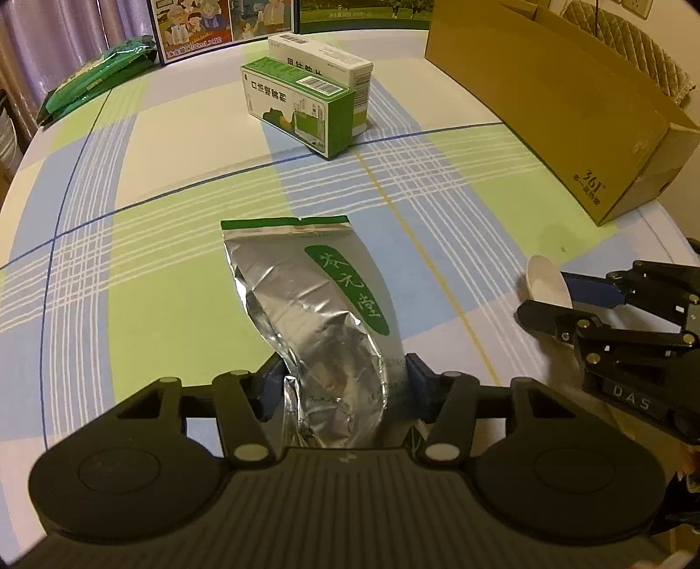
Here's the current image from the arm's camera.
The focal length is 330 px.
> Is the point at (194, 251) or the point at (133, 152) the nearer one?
The point at (194, 251)
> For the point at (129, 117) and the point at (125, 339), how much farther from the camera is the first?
Approx. 12.3 cm
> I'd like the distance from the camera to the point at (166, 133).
Approx. 27.2 cm
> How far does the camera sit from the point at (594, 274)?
Approx. 21.2 cm
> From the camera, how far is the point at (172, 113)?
Approx. 29.0 cm
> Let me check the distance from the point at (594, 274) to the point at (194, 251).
Approx. 30.6 cm
